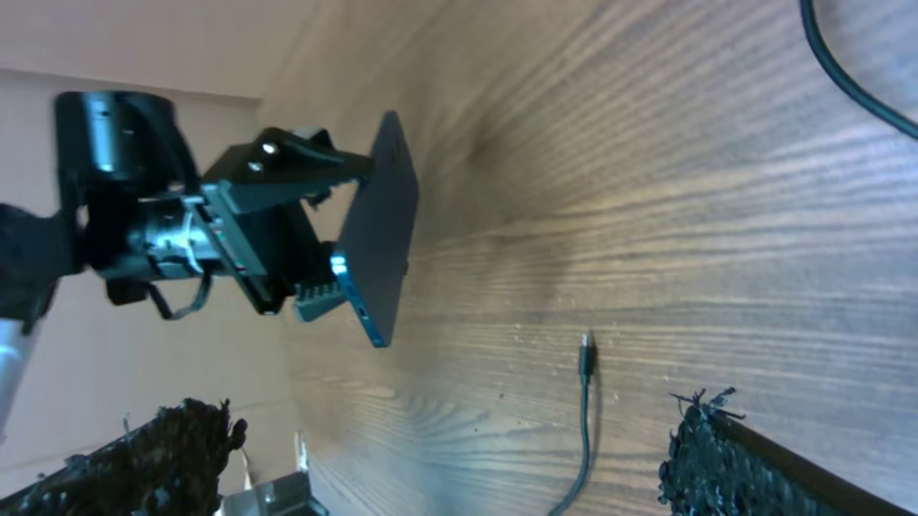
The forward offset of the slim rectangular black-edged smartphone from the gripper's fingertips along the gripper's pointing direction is 170 millimetres.
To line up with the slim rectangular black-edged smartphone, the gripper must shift left.
